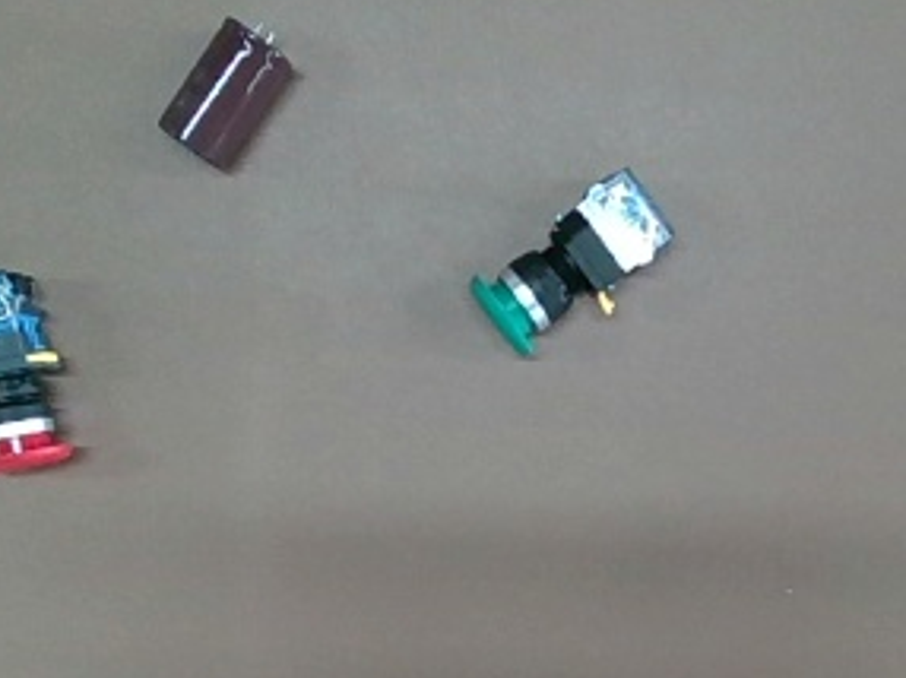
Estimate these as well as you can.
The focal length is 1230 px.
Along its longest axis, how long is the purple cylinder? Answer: approx. 54 millimeters
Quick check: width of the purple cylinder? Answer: approx. 32 millimeters
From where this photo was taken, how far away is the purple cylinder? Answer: approx. 475 millimeters
